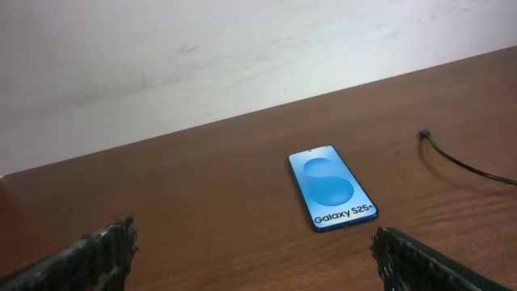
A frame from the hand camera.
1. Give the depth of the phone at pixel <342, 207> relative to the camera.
I'd estimate 31.3 centimetres.
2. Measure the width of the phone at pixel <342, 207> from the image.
Best guess: 7.4 centimetres.
